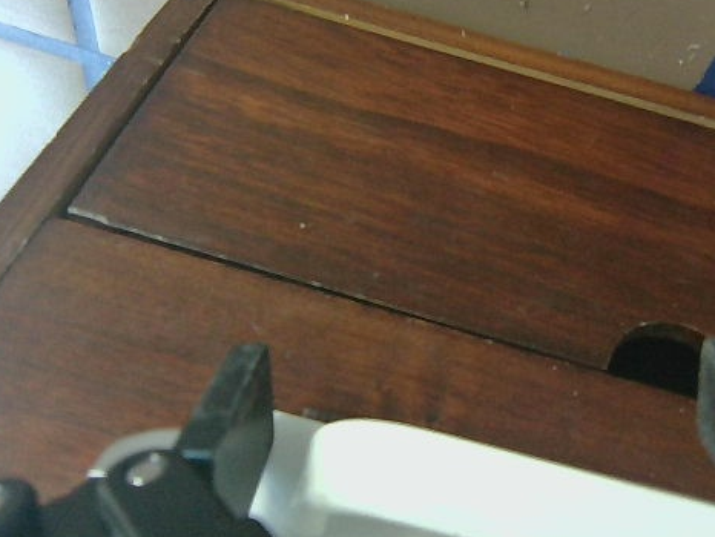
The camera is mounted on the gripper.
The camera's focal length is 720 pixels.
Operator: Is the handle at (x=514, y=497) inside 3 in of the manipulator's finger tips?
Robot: yes
